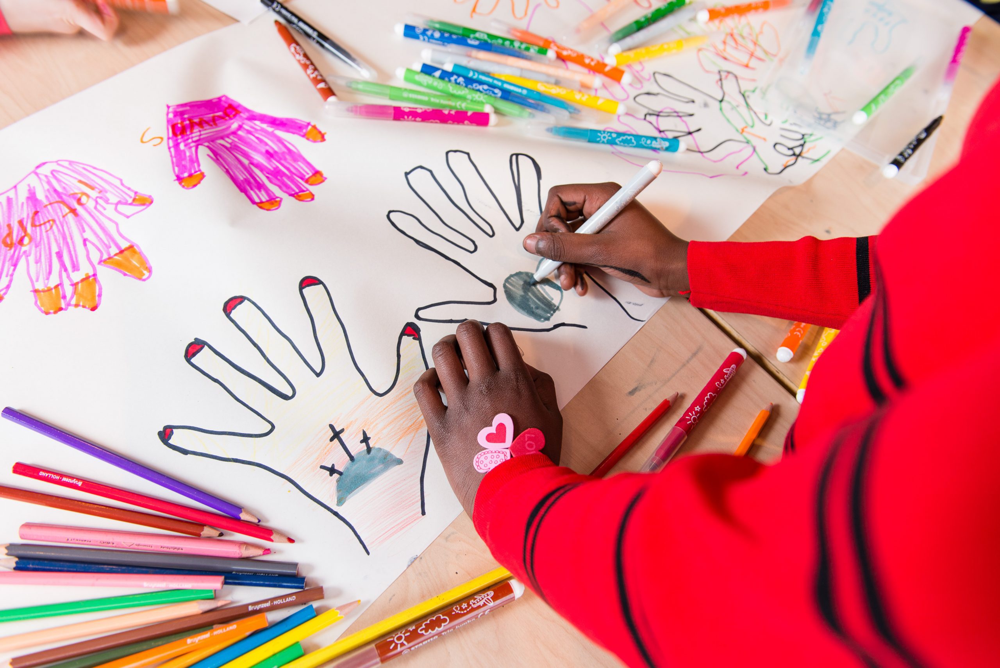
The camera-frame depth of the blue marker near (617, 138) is 56.2 cm.
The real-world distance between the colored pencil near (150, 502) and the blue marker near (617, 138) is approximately 43.7 cm.
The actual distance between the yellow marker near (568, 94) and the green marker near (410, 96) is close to 13.3 cm.
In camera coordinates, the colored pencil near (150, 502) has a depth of 41.1 cm.
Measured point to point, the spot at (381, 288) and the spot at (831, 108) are 43.9 cm apart.
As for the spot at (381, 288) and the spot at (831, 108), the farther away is the spot at (831, 108).
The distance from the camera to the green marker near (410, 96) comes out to 55.2 cm.
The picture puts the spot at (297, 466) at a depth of 43.5 cm.
